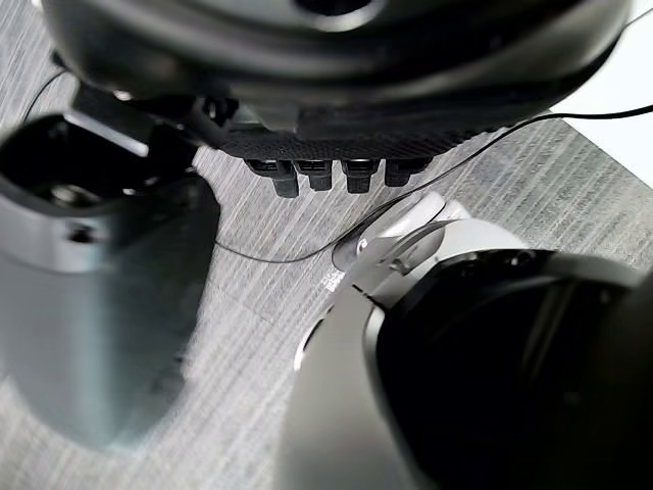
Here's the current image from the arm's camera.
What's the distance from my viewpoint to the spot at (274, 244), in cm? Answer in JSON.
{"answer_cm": 62.8}
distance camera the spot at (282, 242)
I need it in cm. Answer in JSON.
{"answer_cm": 62.5}
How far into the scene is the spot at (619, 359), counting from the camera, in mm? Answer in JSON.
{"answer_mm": 69}
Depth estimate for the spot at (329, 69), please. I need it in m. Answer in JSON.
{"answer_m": 0.042}
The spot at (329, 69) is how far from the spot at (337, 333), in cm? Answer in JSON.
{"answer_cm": 9.1}
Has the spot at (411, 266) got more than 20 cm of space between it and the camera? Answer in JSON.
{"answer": false}
